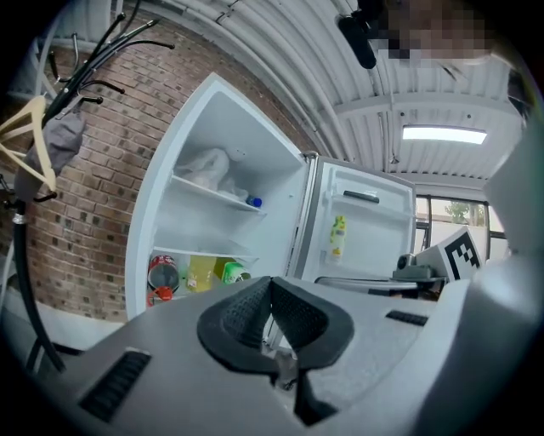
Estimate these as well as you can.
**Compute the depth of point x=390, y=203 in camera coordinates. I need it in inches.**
From where the picture was taken, point x=390, y=203 is about 15.7 inches away.

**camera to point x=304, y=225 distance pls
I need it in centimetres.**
In camera coordinates, point x=304, y=225 has a depth of 45.5 centimetres.

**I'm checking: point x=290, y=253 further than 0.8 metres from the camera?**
no

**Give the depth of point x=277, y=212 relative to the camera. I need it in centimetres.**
Point x=277, y=212 lies at roughly 55.5 centimetres from the camera.

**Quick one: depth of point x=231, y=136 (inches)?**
Seen from the camera, point x=231, y=136 lies at a depth of 16.1 inches.

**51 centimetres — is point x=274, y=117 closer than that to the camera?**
no

